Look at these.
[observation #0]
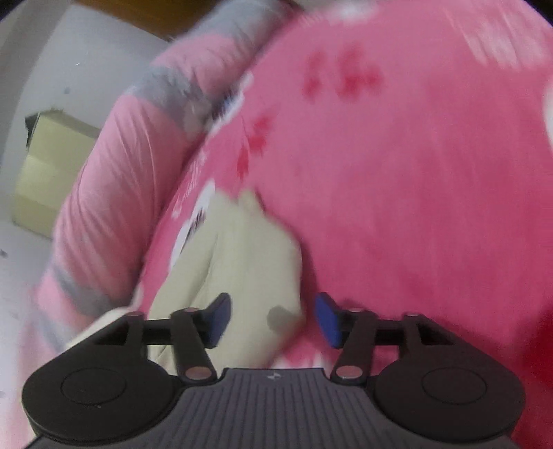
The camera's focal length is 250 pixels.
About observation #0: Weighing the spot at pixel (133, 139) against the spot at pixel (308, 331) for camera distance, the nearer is the spot at pixel (308, 331).
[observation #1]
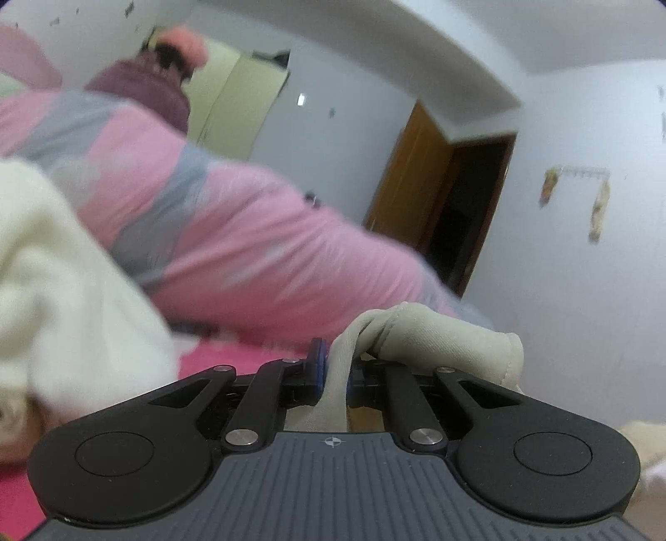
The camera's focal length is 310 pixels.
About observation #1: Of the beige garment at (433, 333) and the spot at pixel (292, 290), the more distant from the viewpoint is the spot at pixel (292, 290).
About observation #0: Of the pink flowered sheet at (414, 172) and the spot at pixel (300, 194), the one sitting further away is the spot at pixel (300, 194).
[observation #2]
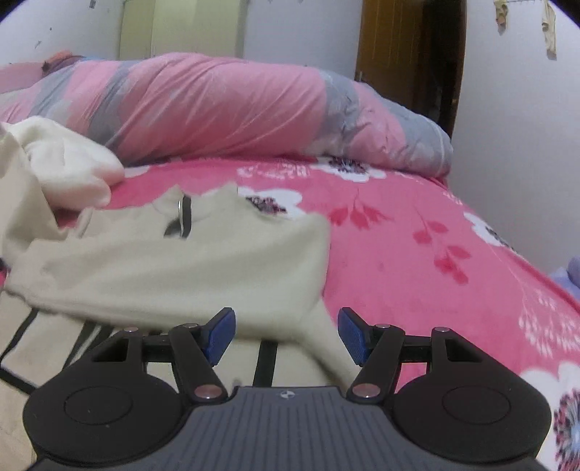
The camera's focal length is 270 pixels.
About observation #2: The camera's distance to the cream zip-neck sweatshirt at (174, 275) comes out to 28.0 cm.
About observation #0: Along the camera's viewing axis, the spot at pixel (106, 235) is 59.7 cm out.
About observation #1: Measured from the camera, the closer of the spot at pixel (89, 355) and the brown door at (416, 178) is the spot at pixel (89, 355).
